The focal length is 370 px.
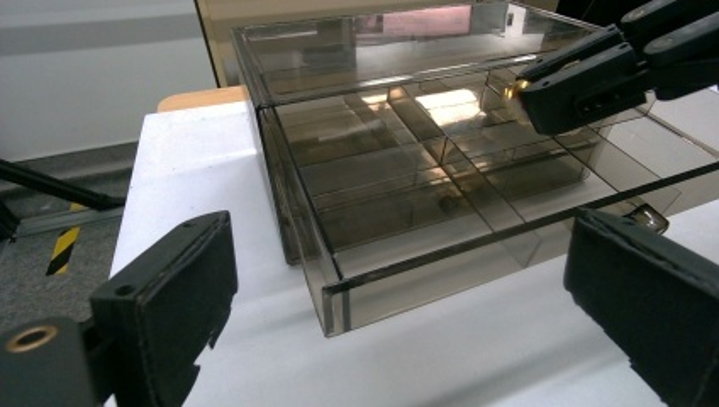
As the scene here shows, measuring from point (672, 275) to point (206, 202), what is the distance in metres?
0.267

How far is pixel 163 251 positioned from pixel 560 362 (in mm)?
187

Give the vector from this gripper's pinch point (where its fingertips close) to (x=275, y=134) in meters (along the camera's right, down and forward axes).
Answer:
(-0.047, -0.038, 0.050)

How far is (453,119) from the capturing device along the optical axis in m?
0.203

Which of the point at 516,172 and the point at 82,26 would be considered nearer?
the point at 516,172

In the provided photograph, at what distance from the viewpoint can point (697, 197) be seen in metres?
0.159

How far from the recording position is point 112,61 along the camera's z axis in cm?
115.2

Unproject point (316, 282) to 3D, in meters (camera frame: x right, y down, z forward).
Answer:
(-0.015, 0.027, 0.126)

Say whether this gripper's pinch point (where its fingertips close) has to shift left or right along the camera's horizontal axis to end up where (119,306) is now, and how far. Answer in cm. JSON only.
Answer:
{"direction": "left", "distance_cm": 4.7}

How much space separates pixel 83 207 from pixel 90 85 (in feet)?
1.301

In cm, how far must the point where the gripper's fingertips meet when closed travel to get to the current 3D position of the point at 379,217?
11.3

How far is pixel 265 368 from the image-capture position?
179mm

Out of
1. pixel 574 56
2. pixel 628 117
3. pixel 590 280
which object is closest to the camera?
pixel 590 280

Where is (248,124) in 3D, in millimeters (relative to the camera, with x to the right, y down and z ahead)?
(-109, -77, 357)

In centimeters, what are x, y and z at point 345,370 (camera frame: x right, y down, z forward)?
(-0.7, 8.1, 17.8)

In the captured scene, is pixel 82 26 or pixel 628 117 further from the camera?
pixel 82 26

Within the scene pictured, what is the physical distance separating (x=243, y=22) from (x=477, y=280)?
1.351 metres

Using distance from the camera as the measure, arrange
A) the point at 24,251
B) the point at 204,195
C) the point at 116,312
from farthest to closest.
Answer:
the point at 24,251 > the point at 204,195 > the point at 116,312

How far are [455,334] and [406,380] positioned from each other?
3.6 cm

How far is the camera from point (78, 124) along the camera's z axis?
122.6 cm

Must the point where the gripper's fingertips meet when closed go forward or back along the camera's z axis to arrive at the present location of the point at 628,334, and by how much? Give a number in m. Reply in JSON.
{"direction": "back", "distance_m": 0.039}

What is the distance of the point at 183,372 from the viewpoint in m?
0.067

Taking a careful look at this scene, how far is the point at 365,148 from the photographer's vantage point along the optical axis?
0.633 feet

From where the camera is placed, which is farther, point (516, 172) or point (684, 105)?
point (684, 105)

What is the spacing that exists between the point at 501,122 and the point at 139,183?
0.267 m

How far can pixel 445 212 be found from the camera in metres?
0.244

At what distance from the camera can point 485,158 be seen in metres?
0.229
